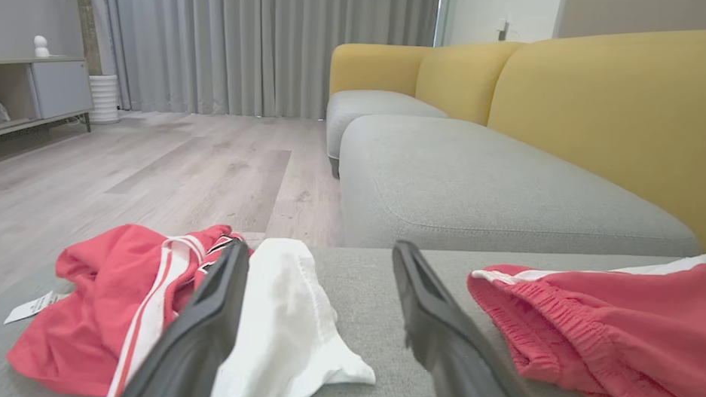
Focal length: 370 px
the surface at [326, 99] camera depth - 360 centimetres
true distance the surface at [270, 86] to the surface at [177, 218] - 250 centimetres
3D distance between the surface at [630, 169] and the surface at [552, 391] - 83 centimetres
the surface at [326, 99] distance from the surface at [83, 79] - 200 centimetres
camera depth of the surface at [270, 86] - 352 centimetres
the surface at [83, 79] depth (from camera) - 234 centimetres
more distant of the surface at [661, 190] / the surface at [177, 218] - the surface at [177, 218]
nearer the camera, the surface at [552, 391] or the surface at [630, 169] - the surface at [552, 391]
